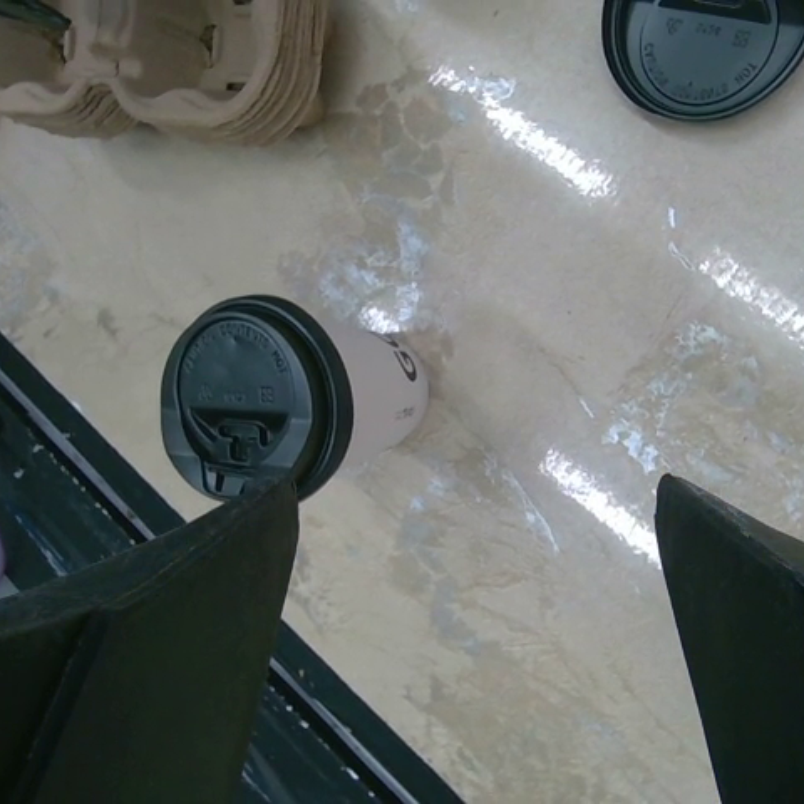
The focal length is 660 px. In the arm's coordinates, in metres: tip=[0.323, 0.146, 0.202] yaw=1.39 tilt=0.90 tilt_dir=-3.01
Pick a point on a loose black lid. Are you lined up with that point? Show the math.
Loose black lid: pixel (712, 49)
Going straight down, the gripper lands at: (617, 433)
Gap right in the image ≈ 0.043 m
Gap up in the image ≈ 0.174 m
Image right, in the arm's axes = (cos(yaw), sin(yaw)) = (cos(1.39), sin(1.39)) = (0.180, 0.984)
Image up, in the arm's axes = (-sin(yaw), cos(yaw)) = (-0.984, 0.180)
Move = gap right × image right + gap up × image up = 0.043 × (0.180, 0.984) + 0.174 × (-0.984, 0.180) = (-0.163, 0.074) m
New position = tip + move = (0.323, 0.146) + (-0.163, 0.074) = (0.160, 0.220) m
Distance to move = √((-0.163)² + 0.074²) = 0.179 m
Lined up (within 0.02 m)? 0.179 ≥ 0.02, so no
